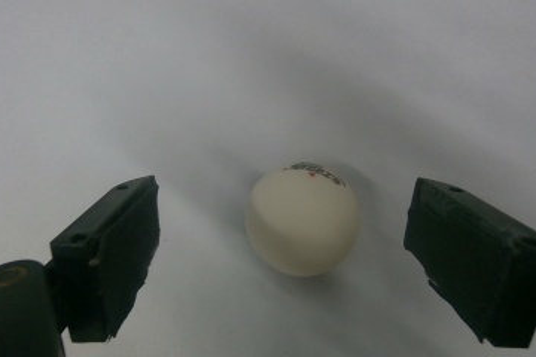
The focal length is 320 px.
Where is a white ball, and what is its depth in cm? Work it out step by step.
Location: (301, 220)
Edges: (246, 219), (359, 219)
Apparent span = 359 - 246 = 113 px
True span: about 3.7 cm
Distance = focal length * true span / apparent span = 320 * 3.7 / 113 = 10.5 cm
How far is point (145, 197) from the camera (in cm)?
8.7
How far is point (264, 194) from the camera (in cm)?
10.7
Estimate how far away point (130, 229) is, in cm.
7.8
